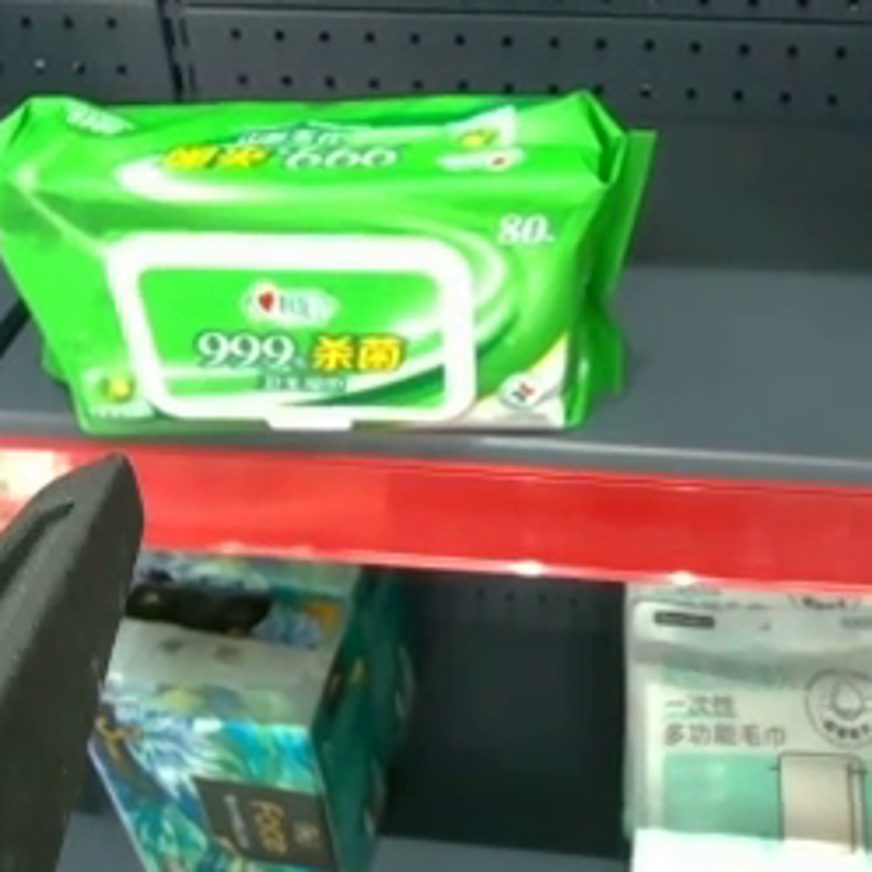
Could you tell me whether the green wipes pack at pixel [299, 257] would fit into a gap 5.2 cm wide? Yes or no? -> No.
